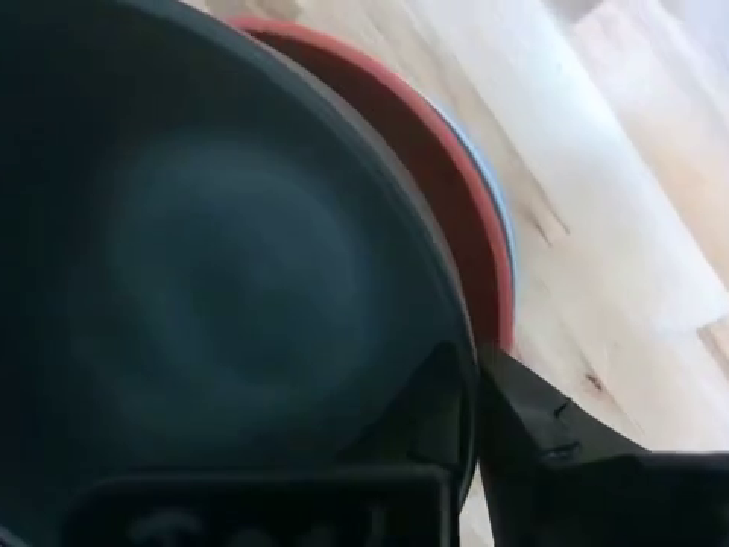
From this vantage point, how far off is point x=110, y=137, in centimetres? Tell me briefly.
The range from the camera to point x=110, y=137 is 12.7 centimeters.

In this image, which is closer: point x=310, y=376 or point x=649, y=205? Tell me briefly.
Between point x=310, y=376 and point x=649, y=205, the one that comes first in depth is point x=310, y=376.

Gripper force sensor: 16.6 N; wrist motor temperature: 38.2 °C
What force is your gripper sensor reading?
My gripper force sensor reads 16.6 N.

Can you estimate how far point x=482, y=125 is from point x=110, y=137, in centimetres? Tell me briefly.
The real-world distance between point x=110, y=137 and point x=482, y=125 is approximately 15.9 centimeters.

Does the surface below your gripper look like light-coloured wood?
Yes, the surface looks like light-coloured wood.

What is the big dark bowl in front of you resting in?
A red bowl

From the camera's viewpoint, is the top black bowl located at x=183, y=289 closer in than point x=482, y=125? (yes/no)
yes

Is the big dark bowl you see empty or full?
The big dark bowl looks empty.

